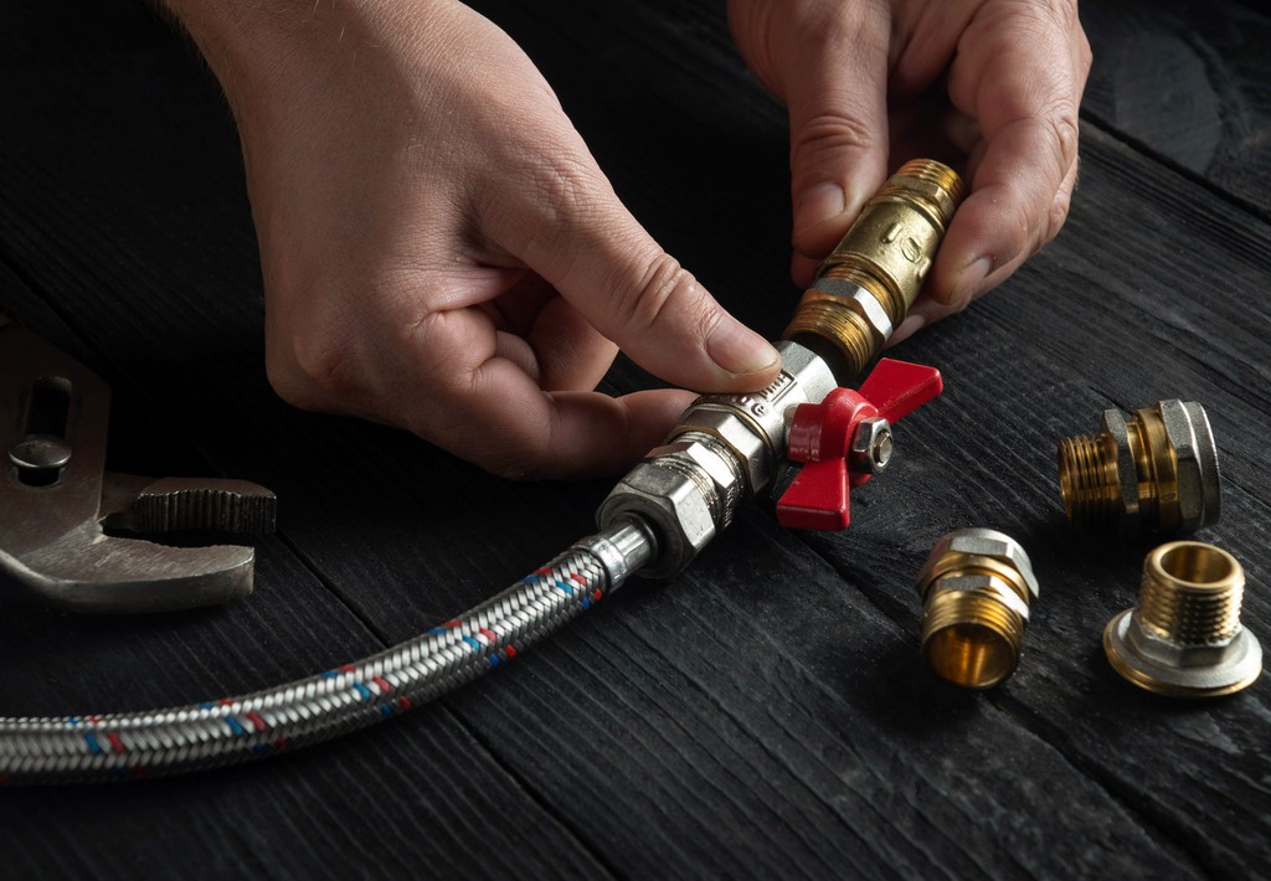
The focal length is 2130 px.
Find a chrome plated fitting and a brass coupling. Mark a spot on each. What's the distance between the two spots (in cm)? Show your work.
Chrome plated fitting: pixel (716, 460), depth ≈ 44.6 cm
Brass coupling: pixel (876, 268), depth ≈ 48.7 cm
Difference in the image plane ≈ 5.8 cm
Depth difference = 48.7 − 44.6 = 4.1 cm
Straight-line distance = √(difference in the image plane² + depth difference²) = √(5.8² + 4.1²) = 7.1 cm
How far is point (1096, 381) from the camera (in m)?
0.51
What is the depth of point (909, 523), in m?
0.47
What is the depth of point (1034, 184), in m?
0.52
